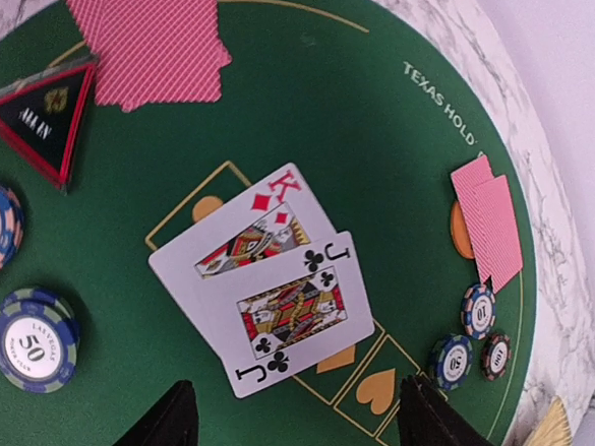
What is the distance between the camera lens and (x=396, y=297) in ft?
0.675

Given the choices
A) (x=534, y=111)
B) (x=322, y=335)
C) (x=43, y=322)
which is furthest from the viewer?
(x=534, y=111)

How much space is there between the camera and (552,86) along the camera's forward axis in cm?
31.7

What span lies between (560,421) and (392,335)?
11.51 inches

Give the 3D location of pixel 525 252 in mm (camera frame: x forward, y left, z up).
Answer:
(283, -215, -28)

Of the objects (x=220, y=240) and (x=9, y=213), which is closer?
(x=9, y=213)

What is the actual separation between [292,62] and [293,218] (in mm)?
92

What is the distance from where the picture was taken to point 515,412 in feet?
0.875

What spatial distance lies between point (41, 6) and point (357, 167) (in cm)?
20.6

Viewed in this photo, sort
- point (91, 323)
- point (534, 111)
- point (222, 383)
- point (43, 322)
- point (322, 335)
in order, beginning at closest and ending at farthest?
point (43, 322), point (91, 323), point (222, 383), point (322, 335), point (534, 111)

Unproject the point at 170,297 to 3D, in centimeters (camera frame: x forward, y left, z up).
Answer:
(15.0, 5.8, -3.4)

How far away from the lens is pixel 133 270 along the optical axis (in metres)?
0.144

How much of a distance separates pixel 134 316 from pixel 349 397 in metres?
0.127

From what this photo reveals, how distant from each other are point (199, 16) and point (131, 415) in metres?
0.208

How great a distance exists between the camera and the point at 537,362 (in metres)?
0.293

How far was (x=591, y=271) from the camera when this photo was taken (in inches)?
14.88

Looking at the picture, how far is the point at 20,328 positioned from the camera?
10.7 cm

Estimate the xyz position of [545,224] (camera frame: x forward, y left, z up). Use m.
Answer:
(0.315, -0.269, -0.001)

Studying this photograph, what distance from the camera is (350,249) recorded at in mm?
193

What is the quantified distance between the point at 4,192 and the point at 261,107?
134 millimetres

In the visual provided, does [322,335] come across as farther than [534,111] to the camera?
No

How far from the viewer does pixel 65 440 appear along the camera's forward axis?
11.8 cm

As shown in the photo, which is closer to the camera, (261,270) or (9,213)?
(9,213)
